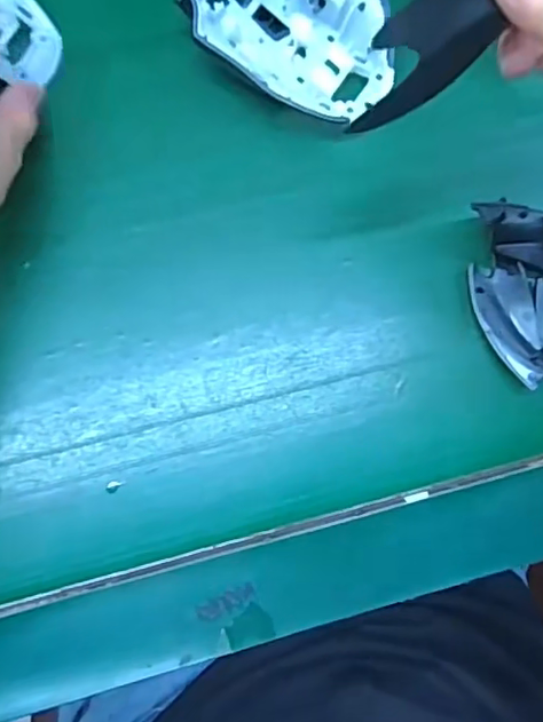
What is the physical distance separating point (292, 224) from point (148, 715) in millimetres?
331

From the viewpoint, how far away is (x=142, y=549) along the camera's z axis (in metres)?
0.338

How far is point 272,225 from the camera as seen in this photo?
368mm

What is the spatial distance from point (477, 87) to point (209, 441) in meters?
0.243

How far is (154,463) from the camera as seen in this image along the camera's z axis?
0.340 meters

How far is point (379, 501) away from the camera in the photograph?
343mm

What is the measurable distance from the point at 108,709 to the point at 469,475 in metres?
0.308

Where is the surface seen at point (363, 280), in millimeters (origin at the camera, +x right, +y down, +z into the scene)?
(52, -44, 354)

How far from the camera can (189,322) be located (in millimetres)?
353

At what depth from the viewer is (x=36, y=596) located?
338mm

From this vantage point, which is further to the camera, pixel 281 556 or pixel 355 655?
pixel 355 655

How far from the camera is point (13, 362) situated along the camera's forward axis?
0.344m

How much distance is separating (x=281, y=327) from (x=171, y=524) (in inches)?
4.72

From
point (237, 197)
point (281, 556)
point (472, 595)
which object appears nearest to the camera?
point (281, 556)

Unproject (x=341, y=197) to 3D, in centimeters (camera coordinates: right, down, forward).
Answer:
(4.1, -9.2, 36.5)

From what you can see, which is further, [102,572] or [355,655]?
[355,655]

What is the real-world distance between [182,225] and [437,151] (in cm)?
14.9

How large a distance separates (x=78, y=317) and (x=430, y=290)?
7.46 inches

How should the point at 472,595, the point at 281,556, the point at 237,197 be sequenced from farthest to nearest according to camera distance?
1. the point at 472,595
2. the point at 237,197
3. the point at 281,556

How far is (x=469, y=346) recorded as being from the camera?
1.148 ft

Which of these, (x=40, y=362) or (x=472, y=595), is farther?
(x=472, y=595)

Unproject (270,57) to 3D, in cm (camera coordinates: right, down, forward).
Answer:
(0.1, -16.4, 35.9)

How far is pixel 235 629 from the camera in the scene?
1.078 feet
